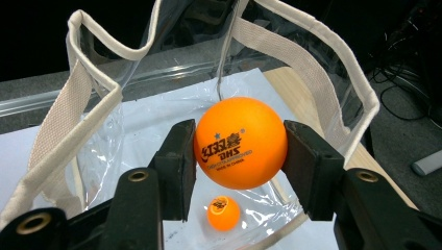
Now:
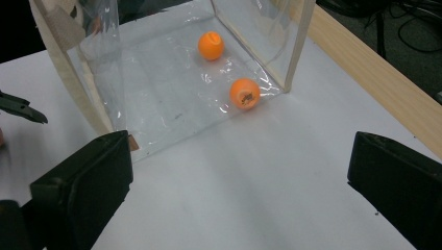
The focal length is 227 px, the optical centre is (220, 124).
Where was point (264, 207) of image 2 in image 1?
out of view
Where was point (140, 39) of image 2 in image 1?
[138, 124]
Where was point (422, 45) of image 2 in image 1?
[401, 112]
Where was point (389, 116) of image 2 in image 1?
out of view
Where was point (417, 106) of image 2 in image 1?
hidden
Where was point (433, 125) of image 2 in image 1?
out of view
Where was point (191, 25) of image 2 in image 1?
[194, 113]
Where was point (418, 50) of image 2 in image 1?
[397, 116]
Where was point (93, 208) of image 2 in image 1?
on the gripper
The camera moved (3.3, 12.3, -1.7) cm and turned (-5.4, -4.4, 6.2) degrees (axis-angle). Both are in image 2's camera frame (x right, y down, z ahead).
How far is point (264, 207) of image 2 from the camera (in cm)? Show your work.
Match in image 1: out of view, so can't triangulate
Depth by eye ≈ 25.3 cm
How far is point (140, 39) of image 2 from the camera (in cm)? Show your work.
Match in image 1: (138, 124)
Lens distortion: small
Without the rotation = (138, 124) rotated by (5.4, 4.4, -6.2) degrees = (156, 111)
Shift in y = 111 − 39 = 72 px
Pixels from centre = 111 − 124 = -13 px
Depth = (focal length × move down − pixels from centre × move ahead) / shift = (227 × 12.3 − (-13) × (-1.7)) / 72 = (2792.1 − 22.1) / 72 = 2770 / 72 = 38.5 cm
